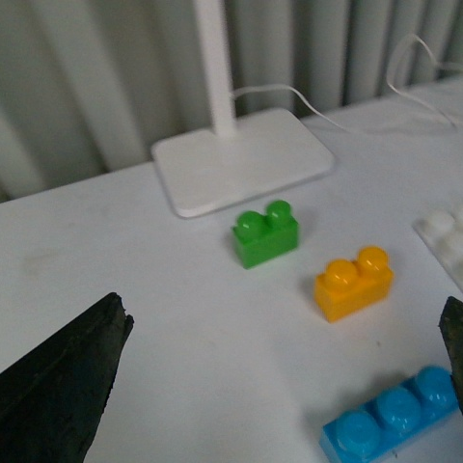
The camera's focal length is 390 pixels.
If the block at pixel (349,285) tows the green brick at pixel (263,236) behind it, which way is the pair heading in the image, left or right? Answer: Right.
To slide the green brick at pixel (263,236) horizontally in the image until it touches the block at pixel (349,285), which way does the green brick at pixel (263,236) move, left or right? Answer: Right.
